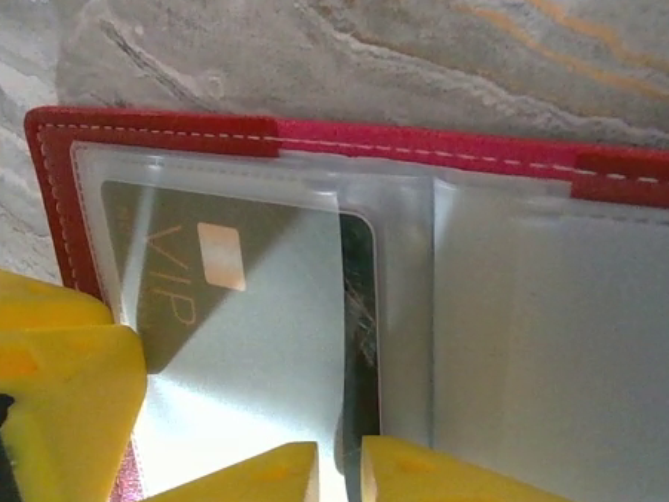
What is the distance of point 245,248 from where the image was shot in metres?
0.09

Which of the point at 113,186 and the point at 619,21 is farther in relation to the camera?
the point at 113,186

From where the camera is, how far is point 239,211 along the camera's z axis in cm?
9.0

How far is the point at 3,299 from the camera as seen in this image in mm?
106

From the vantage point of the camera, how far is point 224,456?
0.385 ft

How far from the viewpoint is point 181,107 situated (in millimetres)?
98

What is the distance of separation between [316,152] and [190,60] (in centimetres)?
2.8

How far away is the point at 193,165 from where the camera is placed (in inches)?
3.62

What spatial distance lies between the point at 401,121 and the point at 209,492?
54 mm

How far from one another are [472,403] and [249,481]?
0.03 metres

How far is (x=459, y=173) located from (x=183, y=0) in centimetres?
5.1

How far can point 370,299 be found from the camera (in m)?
0.08

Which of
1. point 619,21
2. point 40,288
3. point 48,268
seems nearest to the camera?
point 619,21

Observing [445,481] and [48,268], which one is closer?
[445,481]

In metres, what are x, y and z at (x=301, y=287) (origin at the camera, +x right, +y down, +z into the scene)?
(-0.005, 0.006, 0.089)

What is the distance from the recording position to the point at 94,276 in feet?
0.39

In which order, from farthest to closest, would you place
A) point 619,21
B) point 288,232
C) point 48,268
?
point 48,268, point 288,232, point 619,21

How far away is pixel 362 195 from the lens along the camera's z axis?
0.08 metres

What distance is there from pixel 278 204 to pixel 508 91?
0.117 ft

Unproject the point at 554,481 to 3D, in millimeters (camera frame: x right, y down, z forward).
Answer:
(31, 32, 81)

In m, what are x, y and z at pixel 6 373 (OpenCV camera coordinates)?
(-0.049, 0.018, 0.086)

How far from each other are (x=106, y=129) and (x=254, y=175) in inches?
1.35

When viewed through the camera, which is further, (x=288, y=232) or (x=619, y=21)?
(x=288, y=232)
